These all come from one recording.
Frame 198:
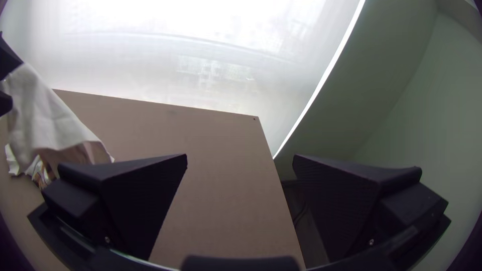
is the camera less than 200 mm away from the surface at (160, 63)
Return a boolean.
false
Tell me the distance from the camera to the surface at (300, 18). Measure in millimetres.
510
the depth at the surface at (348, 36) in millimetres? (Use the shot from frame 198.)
562
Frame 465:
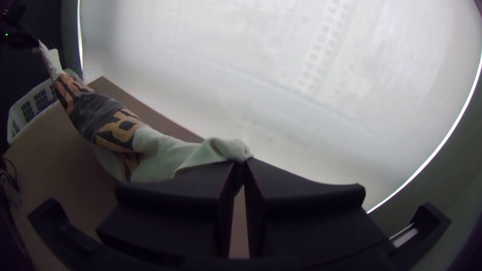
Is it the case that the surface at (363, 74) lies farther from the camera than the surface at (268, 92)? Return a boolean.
false
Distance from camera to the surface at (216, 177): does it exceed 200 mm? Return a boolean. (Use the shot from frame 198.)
true
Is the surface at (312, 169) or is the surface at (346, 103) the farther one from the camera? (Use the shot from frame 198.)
surface at (346, 103)
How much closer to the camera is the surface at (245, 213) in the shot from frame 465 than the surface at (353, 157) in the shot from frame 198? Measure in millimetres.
921
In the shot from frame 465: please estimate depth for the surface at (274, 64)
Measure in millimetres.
482
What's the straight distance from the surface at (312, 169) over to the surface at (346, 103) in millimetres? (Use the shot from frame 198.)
920
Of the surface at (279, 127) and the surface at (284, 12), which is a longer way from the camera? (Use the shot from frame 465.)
surface at (279, 127)
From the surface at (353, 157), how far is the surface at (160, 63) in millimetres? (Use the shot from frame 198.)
1630
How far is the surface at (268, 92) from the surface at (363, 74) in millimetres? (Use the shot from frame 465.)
303
